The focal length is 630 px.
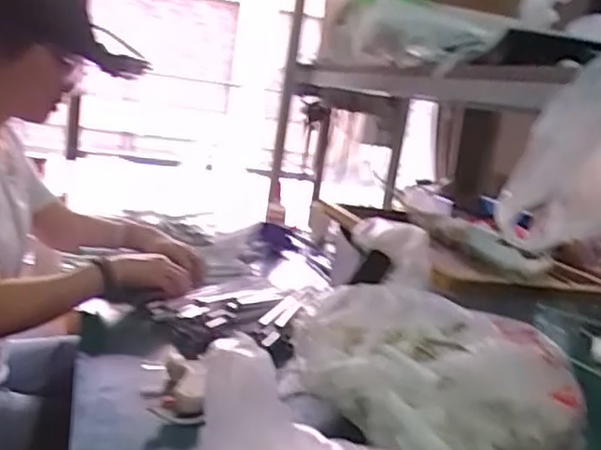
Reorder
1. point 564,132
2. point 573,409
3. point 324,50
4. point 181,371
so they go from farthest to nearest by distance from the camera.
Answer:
point 324,50 > point 181,371 > point 573,409 > point 564,132

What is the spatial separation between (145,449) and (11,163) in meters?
0.663

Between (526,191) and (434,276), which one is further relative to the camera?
(434,276)

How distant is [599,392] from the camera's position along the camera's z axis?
0.940 meters

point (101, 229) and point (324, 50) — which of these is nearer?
point (101, 229)

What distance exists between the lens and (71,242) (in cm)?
117.4

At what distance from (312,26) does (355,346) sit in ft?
7.646

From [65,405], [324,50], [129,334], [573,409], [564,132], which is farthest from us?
[324,50]

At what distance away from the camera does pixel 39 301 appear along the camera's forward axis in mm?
930

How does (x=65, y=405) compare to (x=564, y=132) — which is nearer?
(x=564, y=132)

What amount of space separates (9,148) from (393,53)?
0.690 metres

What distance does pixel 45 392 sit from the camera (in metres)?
1.181

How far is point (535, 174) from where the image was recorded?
0.514 metres

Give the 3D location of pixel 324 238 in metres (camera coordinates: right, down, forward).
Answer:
(0.062, 0.035, 1.642)

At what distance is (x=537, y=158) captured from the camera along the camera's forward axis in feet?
1.682

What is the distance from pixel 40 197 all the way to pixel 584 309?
1.037 metres

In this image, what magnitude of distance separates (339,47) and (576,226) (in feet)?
2.676

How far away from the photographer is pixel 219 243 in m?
1.305

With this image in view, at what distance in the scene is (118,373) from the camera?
30.16 inches

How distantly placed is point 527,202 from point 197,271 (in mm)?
771

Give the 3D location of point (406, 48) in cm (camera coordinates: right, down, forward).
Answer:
(15.0, -25.1, 89.8)

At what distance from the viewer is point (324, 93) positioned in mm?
1460

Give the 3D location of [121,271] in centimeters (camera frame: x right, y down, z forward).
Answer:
(-29.5, 7.8, 103.2)
